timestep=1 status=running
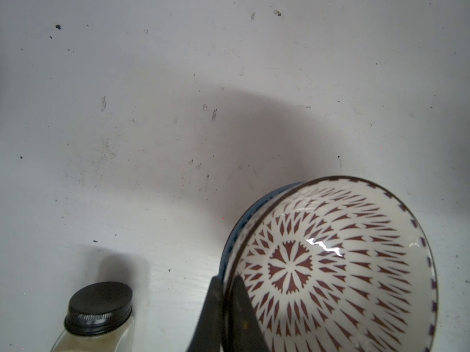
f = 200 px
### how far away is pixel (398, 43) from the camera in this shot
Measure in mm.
Its depth is about 195 millimeters.

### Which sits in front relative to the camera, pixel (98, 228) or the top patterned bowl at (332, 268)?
The top patterned bowl at (332, 268), I think.

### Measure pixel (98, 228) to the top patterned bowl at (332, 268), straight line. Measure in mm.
About 187 millimeters, straight-line.

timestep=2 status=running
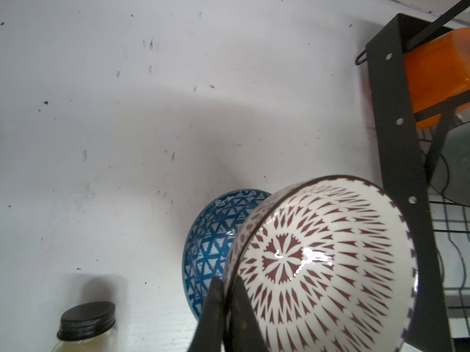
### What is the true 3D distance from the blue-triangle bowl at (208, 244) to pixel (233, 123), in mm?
About 167 millimeters.

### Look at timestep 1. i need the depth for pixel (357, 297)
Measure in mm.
The camera is 131 millimeters from pixel (357, 297).

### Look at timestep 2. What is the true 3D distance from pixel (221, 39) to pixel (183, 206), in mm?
I'd say 237 millimeters.

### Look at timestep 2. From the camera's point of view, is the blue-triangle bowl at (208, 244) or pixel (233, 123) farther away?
Pixel (233, 123) is deeper.

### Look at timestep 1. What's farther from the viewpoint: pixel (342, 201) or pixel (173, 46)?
Pixel (173, 46) is further.

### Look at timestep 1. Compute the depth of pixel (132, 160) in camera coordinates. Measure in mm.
Approximately 170 millimeters.

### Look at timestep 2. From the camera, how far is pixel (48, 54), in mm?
Roughly 229 millimeters from the viewpoint.

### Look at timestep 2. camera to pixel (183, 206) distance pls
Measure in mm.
It's 235 millimeters away.

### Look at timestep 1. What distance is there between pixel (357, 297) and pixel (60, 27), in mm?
Looks like 306 millimeters.

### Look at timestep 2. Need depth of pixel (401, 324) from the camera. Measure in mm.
About 119 millimeters from the camera.

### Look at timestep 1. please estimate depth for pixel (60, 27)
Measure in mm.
165 millimeters or so.

